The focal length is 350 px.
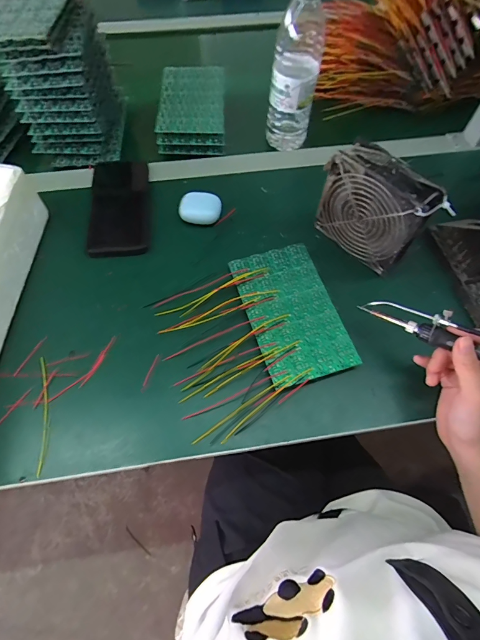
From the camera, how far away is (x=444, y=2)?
1.627ft

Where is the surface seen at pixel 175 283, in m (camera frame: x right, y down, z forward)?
(-0.082, -0.046, 0.446)

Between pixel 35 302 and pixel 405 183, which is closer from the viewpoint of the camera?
pixel 405 183

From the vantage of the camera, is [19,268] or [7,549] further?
[7,549]

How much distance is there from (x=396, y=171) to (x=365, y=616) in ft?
1.259

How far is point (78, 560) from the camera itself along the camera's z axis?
0.945 metres

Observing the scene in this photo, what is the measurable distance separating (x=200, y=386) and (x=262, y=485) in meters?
0.170

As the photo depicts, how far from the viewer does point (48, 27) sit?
0.430 metres

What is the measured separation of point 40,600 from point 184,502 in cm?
41.8

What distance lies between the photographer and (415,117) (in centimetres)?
64.0

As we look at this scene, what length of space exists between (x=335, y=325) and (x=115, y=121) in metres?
0.499

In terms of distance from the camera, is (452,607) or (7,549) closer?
(452,607)

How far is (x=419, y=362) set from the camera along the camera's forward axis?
378 mm

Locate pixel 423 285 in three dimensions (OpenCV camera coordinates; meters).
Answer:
(0.238, -0.045, 0.458)

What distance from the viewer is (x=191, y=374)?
40.0 centimetres

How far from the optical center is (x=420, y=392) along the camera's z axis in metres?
0.396

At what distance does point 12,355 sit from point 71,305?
0.085m

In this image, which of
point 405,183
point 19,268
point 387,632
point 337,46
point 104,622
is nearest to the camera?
point 387,632

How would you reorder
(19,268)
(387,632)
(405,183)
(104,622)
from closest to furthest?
(387,632) < (405,183) < (19,268) < (104,622)

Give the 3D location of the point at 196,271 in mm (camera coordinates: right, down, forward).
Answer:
(-56, -62, 449)

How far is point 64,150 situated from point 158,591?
3.386ft

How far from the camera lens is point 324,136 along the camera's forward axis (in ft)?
2.524

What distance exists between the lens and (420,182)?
369 mm
